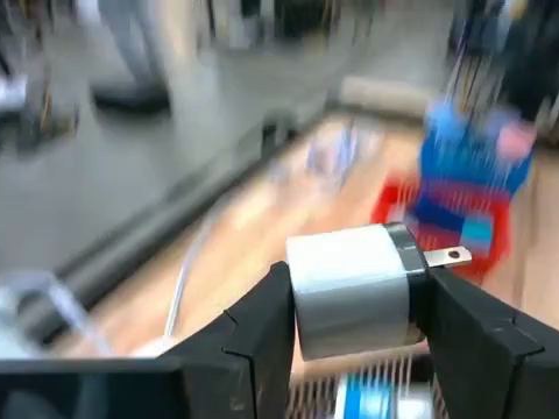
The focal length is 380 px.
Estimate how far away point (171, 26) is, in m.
4.11
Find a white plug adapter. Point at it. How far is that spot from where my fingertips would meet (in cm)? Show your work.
Where the fingertips would meet: pixel (360, 279), depth ≈ 11.0 cm
White plug adapter: pixel (355, 290), depth ≈ 8.9 cm
Forward = object depth − fingertip depth = 8.9 − 11.0 = -2.1 cm
Right of the fingertips ≈ -0.3 cm
Down from the fingertips ≈ -0.1 cm
Distance = √(forward² + right² + down²) = √((-2.1)² + (-0.3)² + (-0.1)²) = 2.1 cm
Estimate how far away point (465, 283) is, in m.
0.09
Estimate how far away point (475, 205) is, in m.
0.48
